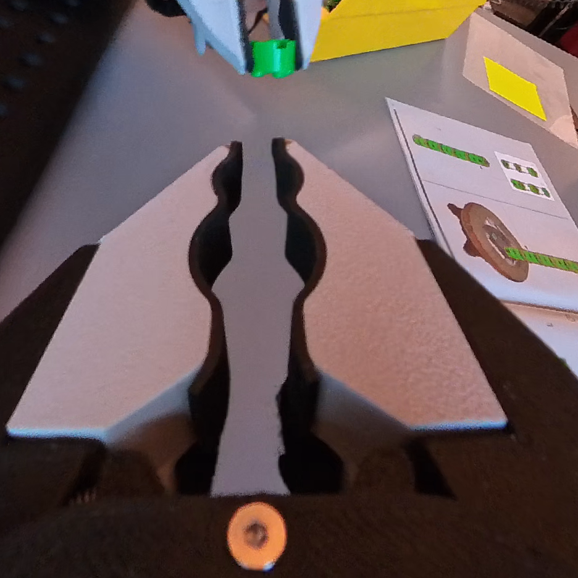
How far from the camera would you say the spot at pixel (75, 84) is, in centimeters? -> 25.2 centimeters
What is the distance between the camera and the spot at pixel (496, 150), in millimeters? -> 459 millimeters
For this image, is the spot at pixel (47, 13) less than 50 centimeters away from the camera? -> yep
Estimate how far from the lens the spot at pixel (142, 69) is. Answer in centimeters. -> 30.1 centimeters
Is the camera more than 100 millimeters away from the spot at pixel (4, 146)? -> yep
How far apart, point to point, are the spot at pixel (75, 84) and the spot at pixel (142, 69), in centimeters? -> 6.3 centimeters
